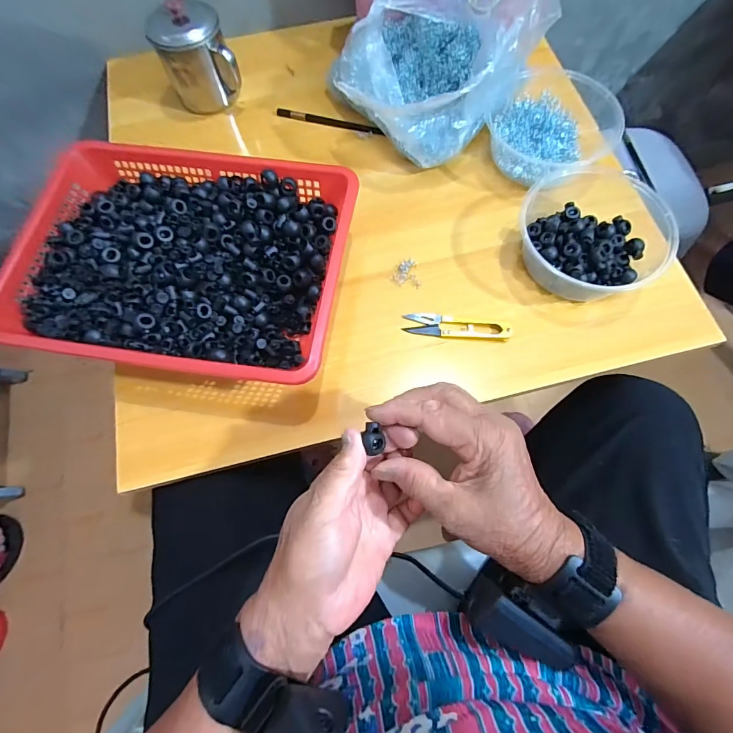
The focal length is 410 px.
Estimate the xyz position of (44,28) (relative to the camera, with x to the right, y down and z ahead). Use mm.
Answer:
(-425, -447, 555)

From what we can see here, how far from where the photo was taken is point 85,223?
40.3 centimetres

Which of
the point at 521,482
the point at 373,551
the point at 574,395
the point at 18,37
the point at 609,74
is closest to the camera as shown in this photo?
the point at 521,482

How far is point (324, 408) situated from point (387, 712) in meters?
0.23

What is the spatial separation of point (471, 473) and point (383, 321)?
21.4 cm

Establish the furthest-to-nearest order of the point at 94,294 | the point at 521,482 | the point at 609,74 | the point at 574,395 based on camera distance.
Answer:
the point at 609,74 → the point at 574,395 → the point at 94,294 → the point at 521,482

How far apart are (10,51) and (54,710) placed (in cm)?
103.1

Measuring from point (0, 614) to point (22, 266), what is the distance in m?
0.79

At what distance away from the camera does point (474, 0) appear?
16.28 inches

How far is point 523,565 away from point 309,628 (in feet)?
0.43

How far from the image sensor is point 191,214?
1.315 feet

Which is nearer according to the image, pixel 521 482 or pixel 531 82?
pixel 521 482

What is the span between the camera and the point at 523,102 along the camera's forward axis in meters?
0.48

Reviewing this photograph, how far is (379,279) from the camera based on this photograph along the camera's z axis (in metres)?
0.44

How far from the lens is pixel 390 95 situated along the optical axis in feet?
1.50

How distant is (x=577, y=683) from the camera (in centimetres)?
26.8

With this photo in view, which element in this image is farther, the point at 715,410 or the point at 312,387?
the point at 715,410

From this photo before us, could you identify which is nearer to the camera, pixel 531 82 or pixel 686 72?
pixel 531 82

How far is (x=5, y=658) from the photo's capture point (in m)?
0.74

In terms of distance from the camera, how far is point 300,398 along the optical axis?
39.8cm

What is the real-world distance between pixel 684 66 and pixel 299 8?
0.74m

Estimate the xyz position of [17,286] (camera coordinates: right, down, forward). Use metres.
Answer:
(-0.318, -0.072, 0.382)

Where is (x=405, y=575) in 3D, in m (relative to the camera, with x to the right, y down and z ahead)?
(0.041, 0.220, 0.430)
